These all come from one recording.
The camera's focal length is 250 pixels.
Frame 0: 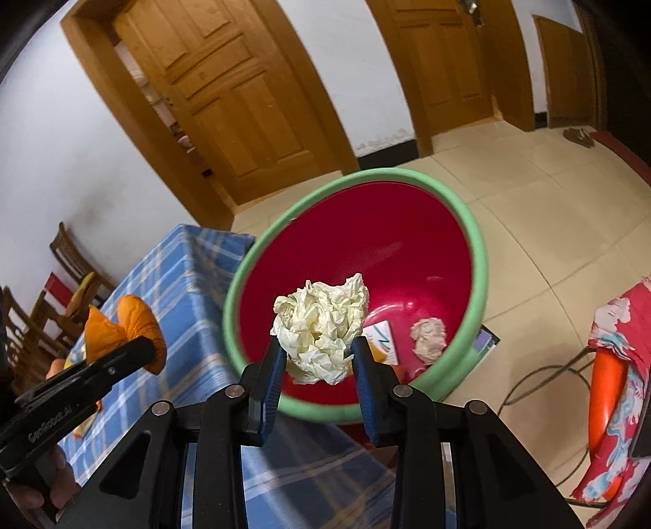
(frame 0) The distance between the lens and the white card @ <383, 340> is 38.7cm.
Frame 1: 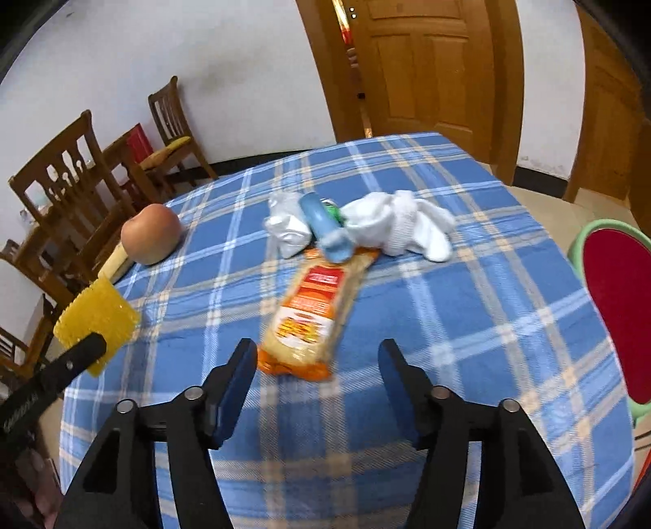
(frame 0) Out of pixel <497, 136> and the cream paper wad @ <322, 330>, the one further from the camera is pixel <497, 136>.
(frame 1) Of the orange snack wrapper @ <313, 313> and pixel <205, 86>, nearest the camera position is the orange snack wrapper @ <313, 313>.
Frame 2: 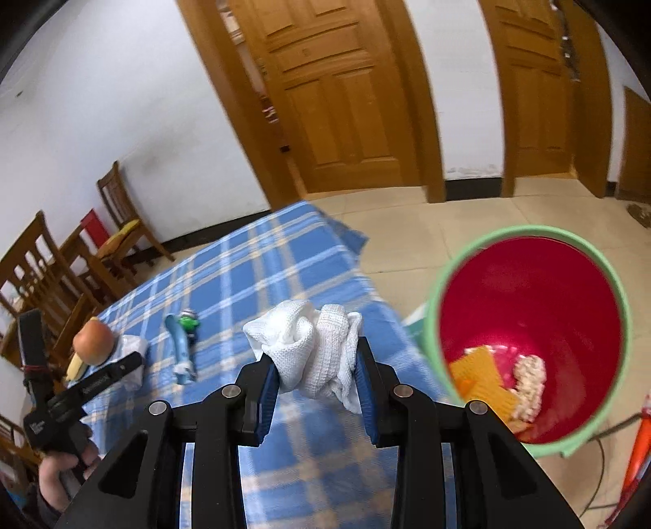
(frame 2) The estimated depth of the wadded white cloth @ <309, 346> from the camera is 10.0cm.
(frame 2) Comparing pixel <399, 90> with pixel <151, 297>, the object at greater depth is pixel <399, 90>.
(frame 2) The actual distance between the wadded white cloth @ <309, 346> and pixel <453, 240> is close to 109.0cm.
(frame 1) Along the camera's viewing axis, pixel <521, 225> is 16.6cm out.
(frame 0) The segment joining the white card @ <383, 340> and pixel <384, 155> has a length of 112.8cm.
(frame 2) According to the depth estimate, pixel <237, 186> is 133.6cm from the camera.
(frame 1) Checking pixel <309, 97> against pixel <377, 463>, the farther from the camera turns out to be pixel <309, 97>.
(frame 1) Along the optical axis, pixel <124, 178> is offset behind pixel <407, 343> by 139.1cm.
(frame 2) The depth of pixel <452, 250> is 95.7cm.
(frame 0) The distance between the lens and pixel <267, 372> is 8.8cm.
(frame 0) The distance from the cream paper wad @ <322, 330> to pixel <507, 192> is 115.9cm.
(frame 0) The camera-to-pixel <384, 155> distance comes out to 119.3cm.
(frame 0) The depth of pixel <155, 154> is 99.7cm.
